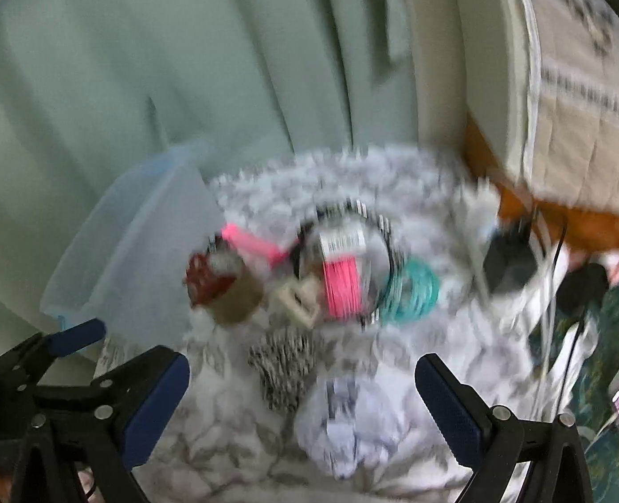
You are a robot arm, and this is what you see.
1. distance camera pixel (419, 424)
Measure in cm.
Pixel (419, 424) sits about 20.1 centimetres away.
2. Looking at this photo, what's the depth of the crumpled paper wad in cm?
About 17.1 centimetres from the camera.
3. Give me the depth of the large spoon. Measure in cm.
I can't find the large spoon in this picture.
